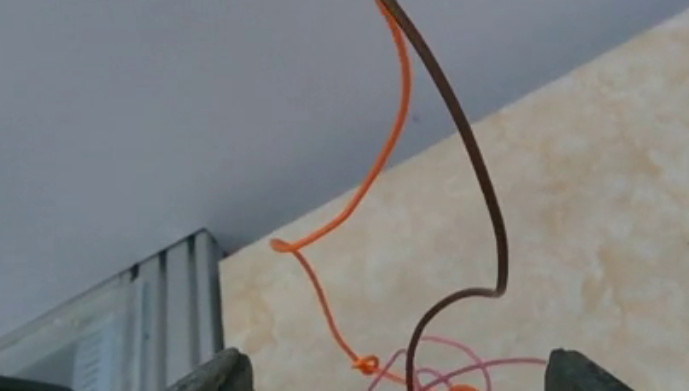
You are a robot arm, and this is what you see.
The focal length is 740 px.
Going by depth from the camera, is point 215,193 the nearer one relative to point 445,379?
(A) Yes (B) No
(B)
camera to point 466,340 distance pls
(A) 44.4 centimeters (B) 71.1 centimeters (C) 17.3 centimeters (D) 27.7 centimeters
(A)
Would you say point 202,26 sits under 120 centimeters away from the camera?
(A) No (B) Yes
(B)
